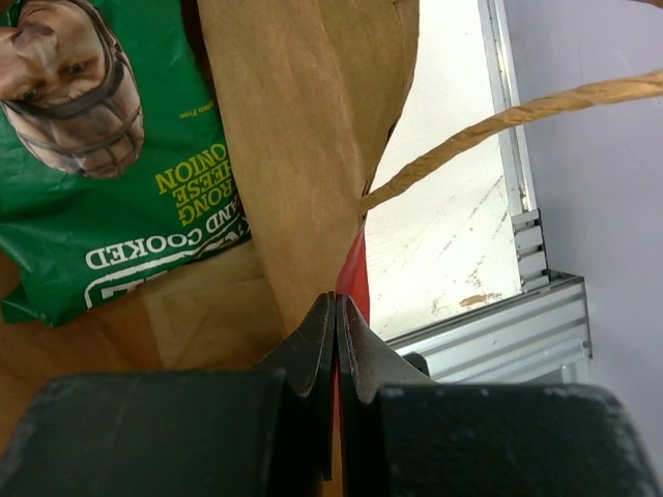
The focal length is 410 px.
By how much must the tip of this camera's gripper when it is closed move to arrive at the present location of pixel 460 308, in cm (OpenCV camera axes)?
(12.8, 3.8, 27.7)

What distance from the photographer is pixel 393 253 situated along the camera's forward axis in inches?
15.97

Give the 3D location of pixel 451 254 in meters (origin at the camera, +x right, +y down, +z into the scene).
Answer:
(0.114, -0.001, 0.418)

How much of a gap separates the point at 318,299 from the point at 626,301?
379mm

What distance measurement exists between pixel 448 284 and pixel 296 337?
343 mm

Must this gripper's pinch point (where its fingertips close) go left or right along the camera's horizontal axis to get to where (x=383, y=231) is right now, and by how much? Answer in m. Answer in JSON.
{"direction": "right", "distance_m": 0.045}

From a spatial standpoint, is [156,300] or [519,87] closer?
[156,300]

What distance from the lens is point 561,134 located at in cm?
40.0

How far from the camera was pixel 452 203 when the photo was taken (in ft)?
1.34

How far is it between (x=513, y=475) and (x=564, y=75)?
44.6 cm

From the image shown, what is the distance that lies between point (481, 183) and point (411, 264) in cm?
10.8

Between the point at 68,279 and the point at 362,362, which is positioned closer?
the point at 362,362

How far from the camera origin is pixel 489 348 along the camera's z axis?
423 mm

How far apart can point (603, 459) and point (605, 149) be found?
1.363 feet

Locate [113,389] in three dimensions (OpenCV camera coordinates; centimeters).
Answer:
(-1.9, 1.1, 3.3)

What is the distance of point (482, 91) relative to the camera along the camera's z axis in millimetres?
399

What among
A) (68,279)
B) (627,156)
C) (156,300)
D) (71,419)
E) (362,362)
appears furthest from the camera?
(627,156)

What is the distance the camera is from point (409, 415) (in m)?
0.03

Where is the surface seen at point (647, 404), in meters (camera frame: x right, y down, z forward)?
(0.307, 0.149, 0.401)

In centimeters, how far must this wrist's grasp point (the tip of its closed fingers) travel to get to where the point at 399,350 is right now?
27.1

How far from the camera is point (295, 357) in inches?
3.46

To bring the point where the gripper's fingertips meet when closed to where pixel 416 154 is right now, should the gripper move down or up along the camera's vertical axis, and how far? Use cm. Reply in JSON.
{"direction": "up", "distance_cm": 11.5}

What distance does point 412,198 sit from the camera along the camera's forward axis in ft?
1.31

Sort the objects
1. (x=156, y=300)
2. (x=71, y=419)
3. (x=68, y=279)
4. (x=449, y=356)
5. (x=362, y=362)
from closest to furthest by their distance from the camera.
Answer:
(x=71, y=419)
(x=362, y=362)
(x=68, y=279)
(x=156, y=300)
(x=449, y=356)

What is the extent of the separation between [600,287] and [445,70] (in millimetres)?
267

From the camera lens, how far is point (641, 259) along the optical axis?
363 mm
